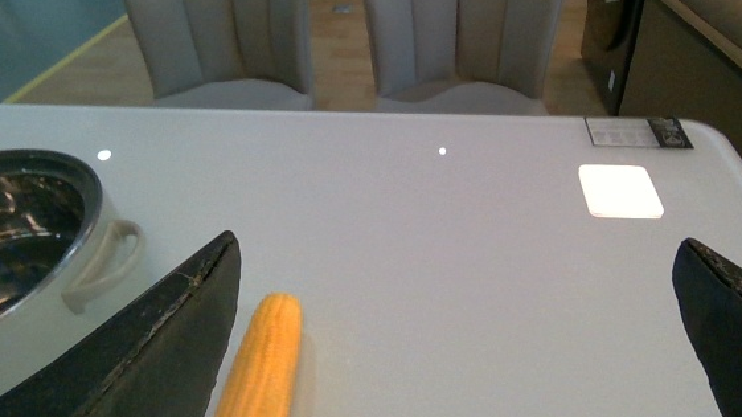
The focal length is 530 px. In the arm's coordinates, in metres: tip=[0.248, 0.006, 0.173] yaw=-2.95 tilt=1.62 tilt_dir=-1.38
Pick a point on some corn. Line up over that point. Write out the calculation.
Corn: at (258, 371)
Spot straight below the gripper: below the picture
Gap right in the picture ≈ -0.130 m
Gap up in the picture ≈ 0.185 m
Picture right, in the arm's axes = (cos(yaw), sin(yaw)) = (cos(-2.95), sin(-2.95)) = (-0.982, -0.190)
Picture up, in the arm's axes = (-sin(yaw), cos(yaw)) = (0.190, -0.982)
Move = gap right × picture right + gap up × picture up = -0.130 × (-0.982, -0.190) + 0.185 × (0.190, -0.982) = (0.163, -0.157) m
Goal = tip + move = (0.248, 0.006) + (0.163, -0.157) = (0.411, -0.151) m
Distance to move = √(0.163² + (-0.157)²) = 0.226 m
Lined up before moving (within 0.02 m)? 0.226 ≥ 0.02, so no
